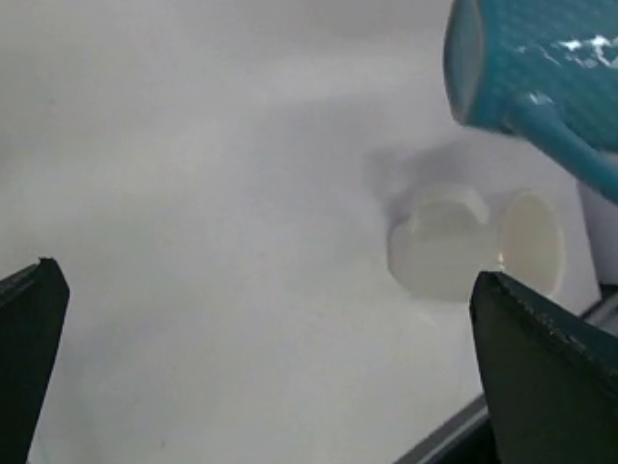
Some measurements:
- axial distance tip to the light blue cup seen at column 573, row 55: 11.8 cm
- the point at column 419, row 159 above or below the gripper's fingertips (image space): above
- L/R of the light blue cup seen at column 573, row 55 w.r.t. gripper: right
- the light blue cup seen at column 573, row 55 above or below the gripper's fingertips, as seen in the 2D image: above
